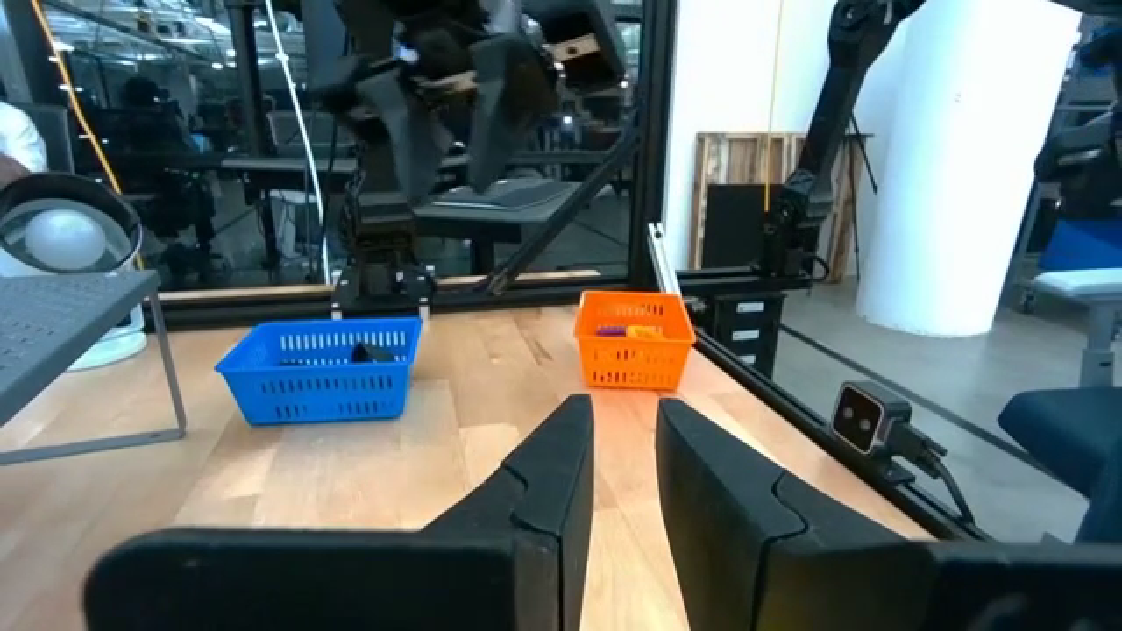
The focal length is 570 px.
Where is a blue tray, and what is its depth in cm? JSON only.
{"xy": [328, 388], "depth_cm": 45.4}
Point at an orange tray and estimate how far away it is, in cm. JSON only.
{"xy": [624, 361], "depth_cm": 52.8}
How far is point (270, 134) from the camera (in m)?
1.256
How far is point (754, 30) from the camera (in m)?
2.512
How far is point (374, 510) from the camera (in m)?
0.364
